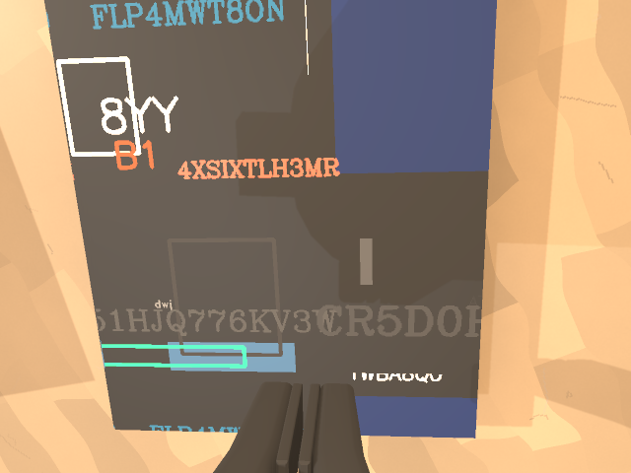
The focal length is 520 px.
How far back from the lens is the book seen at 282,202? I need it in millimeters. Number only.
156
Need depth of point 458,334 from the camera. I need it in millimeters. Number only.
161
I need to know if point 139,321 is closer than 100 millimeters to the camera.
no
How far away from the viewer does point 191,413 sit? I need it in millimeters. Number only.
179
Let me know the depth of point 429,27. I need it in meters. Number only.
0.139
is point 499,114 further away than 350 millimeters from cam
no
